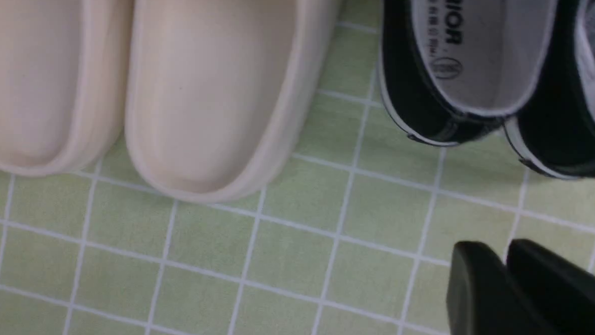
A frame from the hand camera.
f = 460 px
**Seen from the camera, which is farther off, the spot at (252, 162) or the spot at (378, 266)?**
spot at (378, 266)

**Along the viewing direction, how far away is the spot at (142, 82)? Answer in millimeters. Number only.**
245

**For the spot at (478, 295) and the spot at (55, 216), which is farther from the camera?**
spot at (55, 216)

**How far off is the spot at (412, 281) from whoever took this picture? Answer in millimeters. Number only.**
269

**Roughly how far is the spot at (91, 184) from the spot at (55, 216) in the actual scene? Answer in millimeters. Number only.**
30

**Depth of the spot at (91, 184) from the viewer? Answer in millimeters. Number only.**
278

